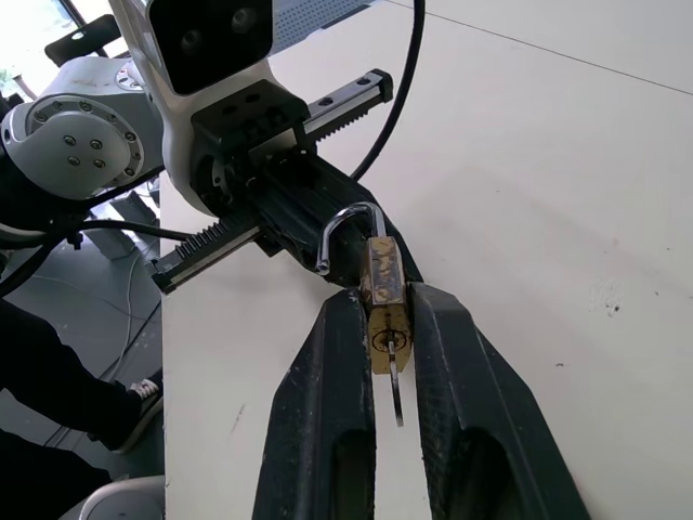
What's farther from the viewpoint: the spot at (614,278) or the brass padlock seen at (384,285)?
The more distant is the spot at (614,278).
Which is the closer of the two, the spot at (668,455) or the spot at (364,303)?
The spot at (364,303) is in front.
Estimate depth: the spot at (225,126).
151 mm or so.
